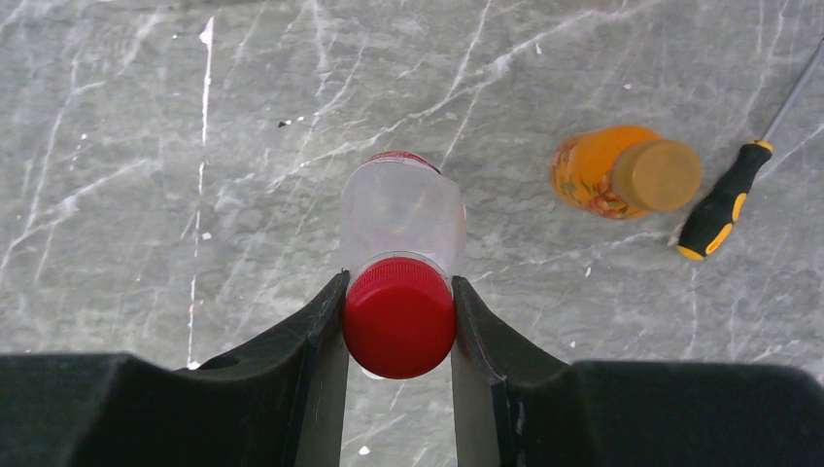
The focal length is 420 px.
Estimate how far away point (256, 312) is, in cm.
37.4
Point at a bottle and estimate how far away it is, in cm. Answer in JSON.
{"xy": [625, 172], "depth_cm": 23.8}
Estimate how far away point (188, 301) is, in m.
0.374
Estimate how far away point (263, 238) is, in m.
0.362
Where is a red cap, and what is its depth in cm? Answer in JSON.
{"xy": [398, 311], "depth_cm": 11.3}
